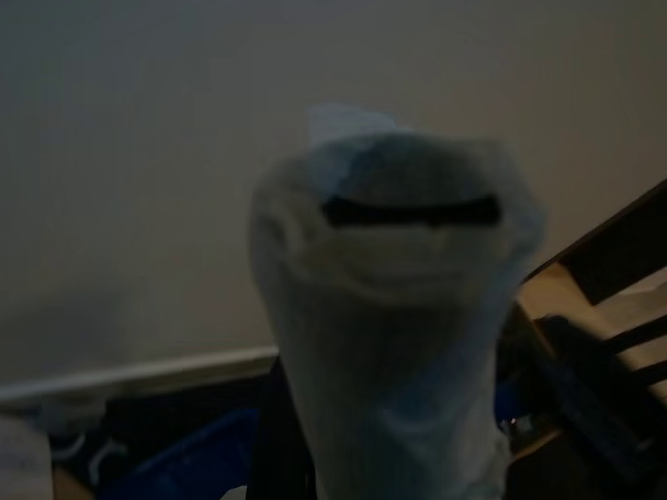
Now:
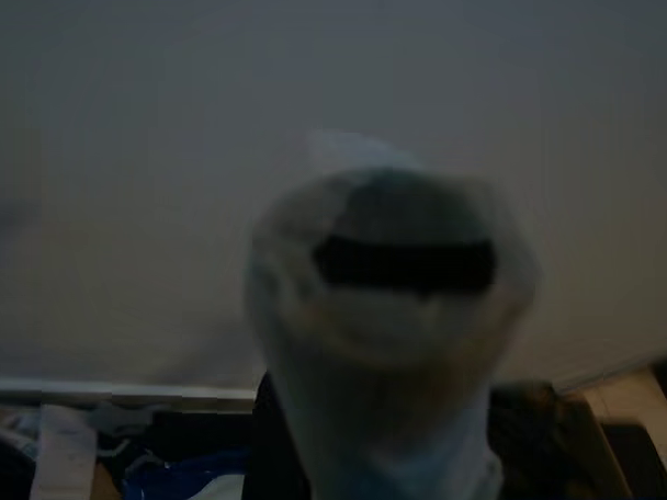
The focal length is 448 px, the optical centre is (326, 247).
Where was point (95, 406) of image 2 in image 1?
[40, 407]
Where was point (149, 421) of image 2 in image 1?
[103, 411]
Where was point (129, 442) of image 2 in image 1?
[86, 437]
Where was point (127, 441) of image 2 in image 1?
[83, 436]
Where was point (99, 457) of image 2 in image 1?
[55, 460]
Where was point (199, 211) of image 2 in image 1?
[109, 152]
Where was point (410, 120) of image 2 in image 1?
[317, 13]
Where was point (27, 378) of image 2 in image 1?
out of view
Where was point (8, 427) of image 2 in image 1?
out of view
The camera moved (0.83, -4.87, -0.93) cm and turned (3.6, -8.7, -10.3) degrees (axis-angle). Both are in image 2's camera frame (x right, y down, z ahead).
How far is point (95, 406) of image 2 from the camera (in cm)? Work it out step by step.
Match in image 1: (40, 407)
Lens distortion: small
Corrected for the turn = (40, 407) rotated by (-3.6, 8.7, 10.3) degrees = (99, 379)
Shift in y = 379 − 406 = -27 px
Pixels from centre = 379 − 247 = 132 px
Depth = (focal length × move down − pixels from centre × move ahead) / shift = (448 × (-4.87) − 132 × (-0.93)) / (-27) = (-2181.76 − (-122.76)) / (-27) = -2059 / (-27) = 76.3 cm
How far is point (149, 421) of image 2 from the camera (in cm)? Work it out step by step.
Match in image 1: (103, 411)
Lens distortion: small
Corrected for the turn = (103, 411) rotated by (-3.6, 8.7, 10.3) degrees = (152, 396)
Shift in y = 396 − 421 = -25 px
Pixels from centre = 396 − 247 = 149 px
Depth = (focal length × move down − pixels from centre × move ahead) / shift = (448 × (-4.87) − 149 × (-0.93)) / (-25) = (-2181.76 − (-138.57)) / (-25) = -2043.19 / (-25) = 81.7 cm
